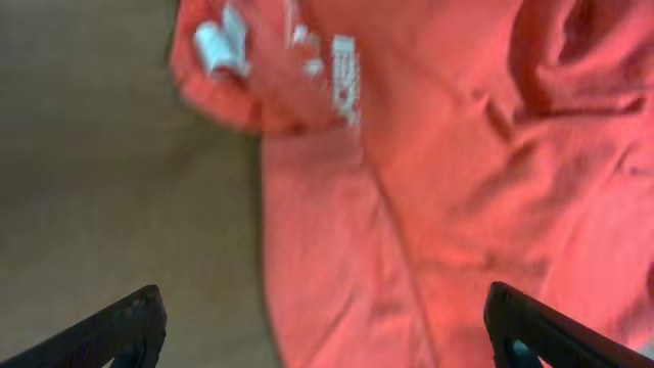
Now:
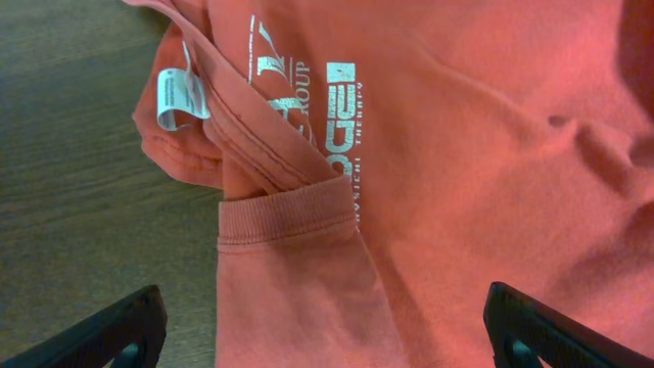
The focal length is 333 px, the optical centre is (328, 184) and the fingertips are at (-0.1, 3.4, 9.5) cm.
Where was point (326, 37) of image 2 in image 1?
[332, 13]
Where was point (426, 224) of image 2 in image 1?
[402, 158]
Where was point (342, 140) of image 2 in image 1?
[347, 95]
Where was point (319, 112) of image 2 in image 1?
[328, 73]
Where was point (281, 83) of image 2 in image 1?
[305, 47]
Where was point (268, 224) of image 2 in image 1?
[305, 157]
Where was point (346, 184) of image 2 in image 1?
[352, 129]
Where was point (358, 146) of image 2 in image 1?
[357, 101]
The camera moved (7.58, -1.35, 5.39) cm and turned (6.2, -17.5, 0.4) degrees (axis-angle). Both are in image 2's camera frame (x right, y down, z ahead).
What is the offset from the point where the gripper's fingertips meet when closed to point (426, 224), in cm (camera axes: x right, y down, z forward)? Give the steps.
Same point in image 1: (402, 158)
Lens distortion: small
With the camera's turn undone = (402, 158) rotated by (-6.2, 17.5, -0.4) degrees = (520, 192)
Parallax in x = 520 - 426 = 94 px
Pixels from centre = 520 - 328 = 192 px
Depth = (focal length * move right - pixels from centre * move ahead) / parallax = (333 * 7.58 - 192 * 5.39) / 94 = (2524.14 - 1034.88) / 94 = 1489.26 / 94 = 15.8 cm
Right of the camera = (x - centre x) * depth / focal length = (426 - 328) * 15.8 / 333 = 4.6 cm
Down from the camera = (y - centre y) * depth / focal length = (224 - 184) * 15.8 / 333 = 1.9 cm
From the fingertips = (right, down, depth) - fingertips = (4.6, 1.9, 15.8) - (-0.1, 3.4, 9.5) = (4.7, -1.5, 6.3) cm
Between the fingers? no
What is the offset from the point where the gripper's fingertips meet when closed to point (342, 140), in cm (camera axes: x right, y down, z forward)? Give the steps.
Same point in image 1: (347, 95)
Lens distortion: small
With the camera's turn undone = (347, 95) rotated by (-6.2, 17.5, -0.4) degrees = (452, 128)
Parallax in x = 452 - 342 = 110 px
Pixels from centre = 452 - 328 = 124 px
Depth = (focal length * move right - pixels from centre * move ahead) / parallax = (333 * 7.58 - 124 * 5.39) / 110 = (2524.14 - 668.36) / 110 = 1855.78 / 110 = 16.9 cm
Right of the camera = (x - centre x) * depth / focal length = (342 - 328) * 16.9 / 333 = 0.7 cm
Down from the camera = (y - centre y) * depth / focal length = (140 - 184) * 16.9 / 333 = -2.2 cm
From the fingertips = (right, down, depth) - fingertips = (0.7, -2.2, 16.9) - (-0.1, 3.4, 9.5) = (0.8, -5.6, 7.4) cm
Between the fingers? no
